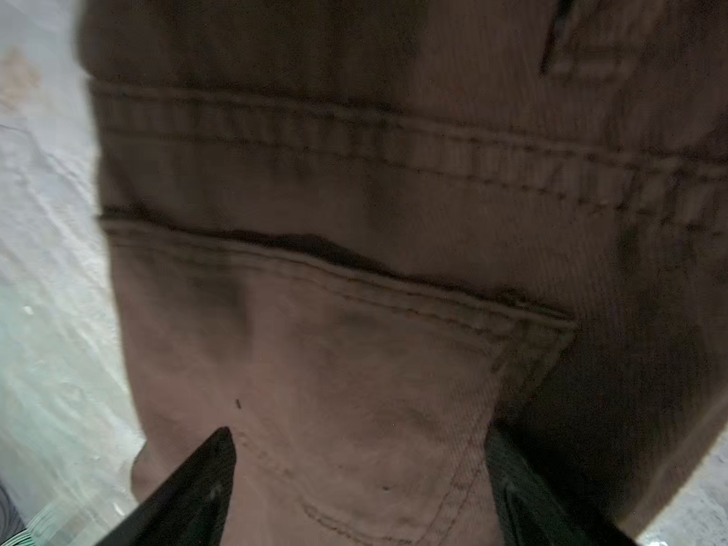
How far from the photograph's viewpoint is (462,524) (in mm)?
111

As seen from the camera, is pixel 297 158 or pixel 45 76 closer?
pixel 297 158

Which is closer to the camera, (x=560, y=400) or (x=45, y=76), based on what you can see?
(x=560, y=400)

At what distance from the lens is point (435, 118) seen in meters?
0.06

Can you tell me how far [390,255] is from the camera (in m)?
0.08

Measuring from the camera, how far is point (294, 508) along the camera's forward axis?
154mm

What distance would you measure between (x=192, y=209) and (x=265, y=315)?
0.04m

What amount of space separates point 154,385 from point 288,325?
0.256 feet

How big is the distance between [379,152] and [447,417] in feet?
0.25

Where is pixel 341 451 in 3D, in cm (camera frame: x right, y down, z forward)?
(-0.8, 6.3, 11.6)

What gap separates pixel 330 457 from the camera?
0.392 feet

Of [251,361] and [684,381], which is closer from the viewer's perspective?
[684,381]

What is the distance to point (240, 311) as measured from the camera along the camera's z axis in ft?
0.34

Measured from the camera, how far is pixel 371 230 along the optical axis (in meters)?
0.08

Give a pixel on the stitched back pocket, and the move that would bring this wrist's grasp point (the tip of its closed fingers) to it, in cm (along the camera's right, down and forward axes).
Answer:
(336, 378), offset (-0.7, -1.6, 1.0)

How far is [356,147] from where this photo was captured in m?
0.07

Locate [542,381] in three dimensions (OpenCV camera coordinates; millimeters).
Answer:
(47, 27, 81)

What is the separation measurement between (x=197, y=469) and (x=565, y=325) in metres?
0.09
